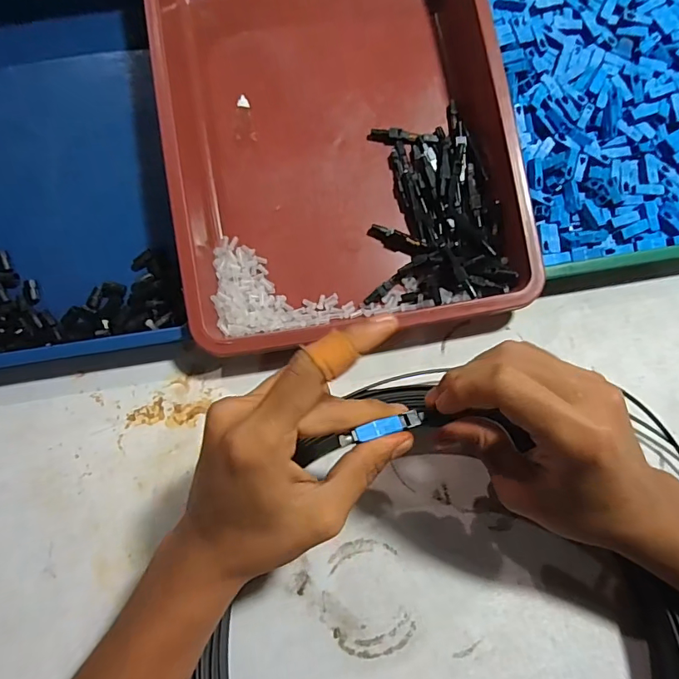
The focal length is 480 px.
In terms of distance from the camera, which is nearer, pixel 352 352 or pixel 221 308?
pixel 352 352

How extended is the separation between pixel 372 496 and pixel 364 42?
0.39 meters

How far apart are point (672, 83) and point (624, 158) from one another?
0.08 m

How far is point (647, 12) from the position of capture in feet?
1.39

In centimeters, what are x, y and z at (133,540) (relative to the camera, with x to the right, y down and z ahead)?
(-13.7, 13.5, 31.6)

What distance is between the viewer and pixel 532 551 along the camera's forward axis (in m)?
0.30

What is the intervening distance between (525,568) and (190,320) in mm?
278

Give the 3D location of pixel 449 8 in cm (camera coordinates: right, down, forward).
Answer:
(9.5, -28.2, 41.8)

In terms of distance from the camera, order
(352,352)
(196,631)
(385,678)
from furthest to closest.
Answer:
(385,678), (196,631), (352,352)

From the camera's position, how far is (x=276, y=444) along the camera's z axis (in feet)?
0.66

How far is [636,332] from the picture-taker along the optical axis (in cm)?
37.5

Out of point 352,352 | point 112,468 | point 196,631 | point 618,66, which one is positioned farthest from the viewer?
point 618,66

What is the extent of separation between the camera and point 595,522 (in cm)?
22.1

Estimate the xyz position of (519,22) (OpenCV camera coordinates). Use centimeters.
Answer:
(15.8, -27.7, 42.5)

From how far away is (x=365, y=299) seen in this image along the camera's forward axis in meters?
0.40

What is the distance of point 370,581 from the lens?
0.29m

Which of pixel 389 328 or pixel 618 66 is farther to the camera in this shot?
pixel 618 66

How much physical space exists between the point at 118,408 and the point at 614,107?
0.48m

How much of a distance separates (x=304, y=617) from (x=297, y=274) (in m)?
0.25

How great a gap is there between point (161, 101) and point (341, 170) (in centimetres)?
14.8

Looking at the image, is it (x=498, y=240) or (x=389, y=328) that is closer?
(x=389, y=328)

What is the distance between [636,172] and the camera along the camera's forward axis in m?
0.41

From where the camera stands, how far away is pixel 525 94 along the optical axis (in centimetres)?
41.2
